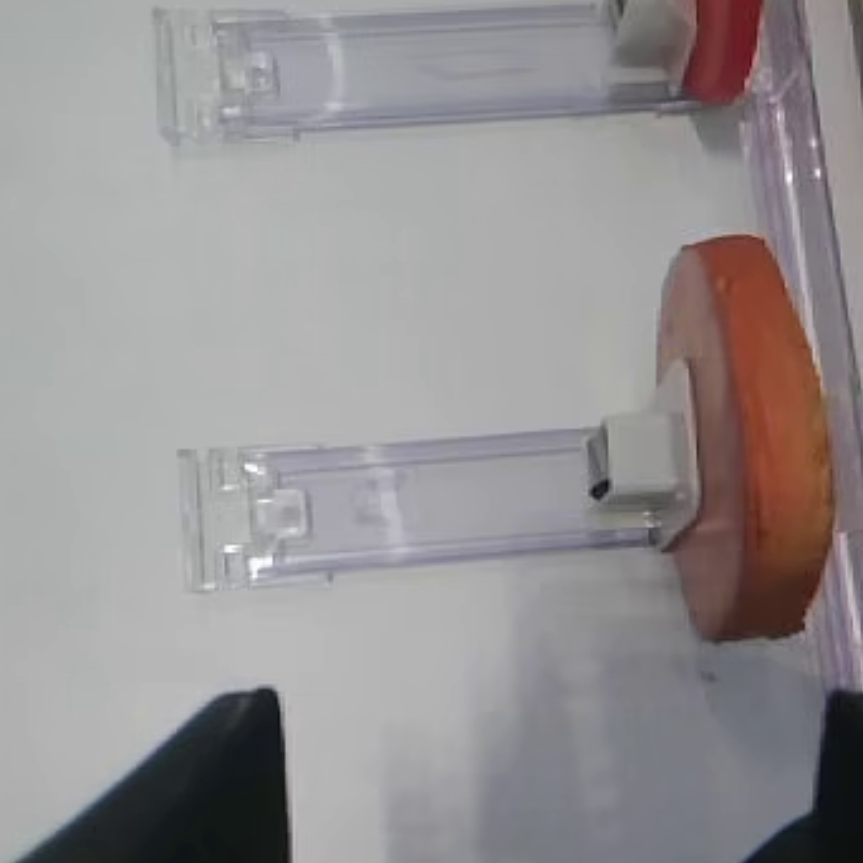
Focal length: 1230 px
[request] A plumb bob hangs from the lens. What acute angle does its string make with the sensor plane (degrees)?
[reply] Approx. 78°.
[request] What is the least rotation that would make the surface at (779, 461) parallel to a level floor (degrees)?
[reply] Approx. 14°.
